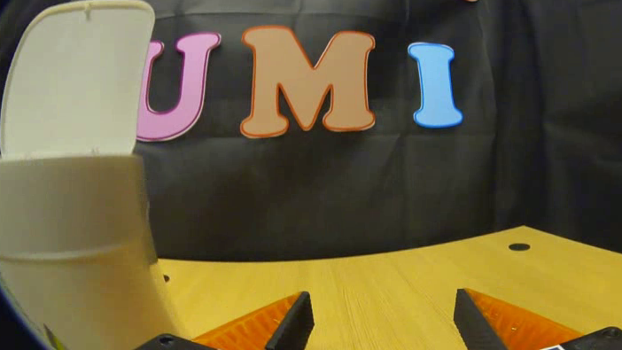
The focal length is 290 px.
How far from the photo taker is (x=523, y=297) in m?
0.331

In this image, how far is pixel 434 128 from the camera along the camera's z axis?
710 mm

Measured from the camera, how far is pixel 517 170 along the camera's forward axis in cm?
67.9

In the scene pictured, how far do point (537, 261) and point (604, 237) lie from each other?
0.451 m

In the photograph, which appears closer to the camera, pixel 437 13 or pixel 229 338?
pixel 229 338

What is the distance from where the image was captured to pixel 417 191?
2.391 ft

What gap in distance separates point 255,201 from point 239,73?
1.159ft

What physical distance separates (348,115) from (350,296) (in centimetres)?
47.1

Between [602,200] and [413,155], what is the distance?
661 millimetres

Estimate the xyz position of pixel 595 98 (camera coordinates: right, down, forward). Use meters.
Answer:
(0.824, -0.258, 0.475)

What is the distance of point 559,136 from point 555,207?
266mm

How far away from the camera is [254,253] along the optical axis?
701 millimetres

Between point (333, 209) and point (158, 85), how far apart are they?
58.5cm

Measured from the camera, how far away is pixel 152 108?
0.617 m

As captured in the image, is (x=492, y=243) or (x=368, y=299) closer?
(x=368, y=299)

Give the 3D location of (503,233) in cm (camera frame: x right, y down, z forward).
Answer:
(53.9, 20.4, 65.0)

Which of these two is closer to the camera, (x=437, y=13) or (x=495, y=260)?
(x=495, y=260)

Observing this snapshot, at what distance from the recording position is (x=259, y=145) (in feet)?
2.173

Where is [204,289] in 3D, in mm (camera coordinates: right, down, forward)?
(-232, 259, 504)

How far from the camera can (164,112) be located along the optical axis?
622 mm

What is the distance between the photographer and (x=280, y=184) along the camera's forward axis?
684 mm
